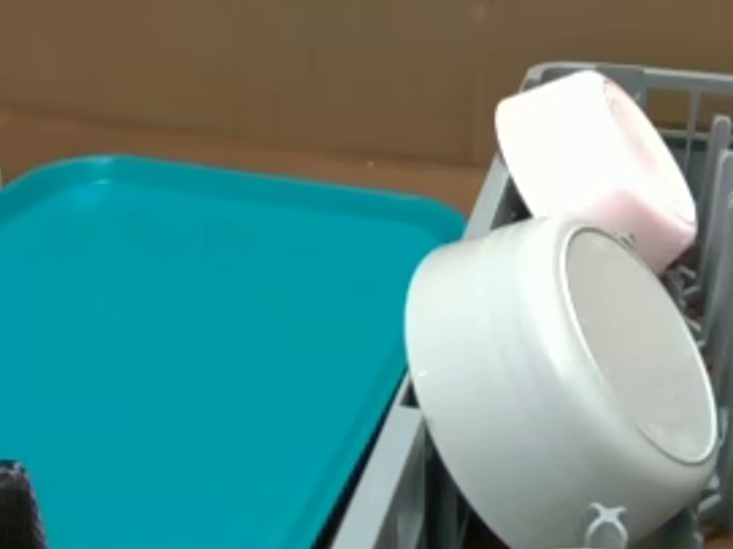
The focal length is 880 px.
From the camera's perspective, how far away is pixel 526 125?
39.7 cm

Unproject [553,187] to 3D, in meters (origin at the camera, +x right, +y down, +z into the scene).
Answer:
(0.083, -0.038, 0.379)

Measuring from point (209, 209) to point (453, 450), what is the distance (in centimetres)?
37.7

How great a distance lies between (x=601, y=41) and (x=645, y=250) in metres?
0.244

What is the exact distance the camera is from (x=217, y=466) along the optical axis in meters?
0.378

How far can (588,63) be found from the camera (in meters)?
0.535

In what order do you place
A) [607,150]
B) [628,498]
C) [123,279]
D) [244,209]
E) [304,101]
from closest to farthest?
[628,498], [607,150], [123,279], [244,209], [304,101]

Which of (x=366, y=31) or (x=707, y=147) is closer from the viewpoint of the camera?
(x=707, y=147)

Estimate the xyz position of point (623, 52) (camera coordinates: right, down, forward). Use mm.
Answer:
(176, -151, 574)

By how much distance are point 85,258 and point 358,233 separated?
16.2 cm

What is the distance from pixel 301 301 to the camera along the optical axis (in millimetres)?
487

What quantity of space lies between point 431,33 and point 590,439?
435 millimetres

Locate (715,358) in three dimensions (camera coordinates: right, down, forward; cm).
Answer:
(16.6, 4.0, 40.7)

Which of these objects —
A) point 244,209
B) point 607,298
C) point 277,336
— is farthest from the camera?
point 244,209

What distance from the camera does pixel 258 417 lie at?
403 mm

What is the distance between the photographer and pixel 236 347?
1.485 ft

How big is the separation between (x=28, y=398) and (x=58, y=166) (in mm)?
242

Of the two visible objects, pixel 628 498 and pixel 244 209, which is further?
pixel 244 209

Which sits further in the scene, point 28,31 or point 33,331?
point 28,31

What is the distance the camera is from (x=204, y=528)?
349 mm

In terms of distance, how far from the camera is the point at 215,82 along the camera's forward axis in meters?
0.694

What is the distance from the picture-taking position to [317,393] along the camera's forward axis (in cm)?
41.7

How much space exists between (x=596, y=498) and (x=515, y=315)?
55 millimetres
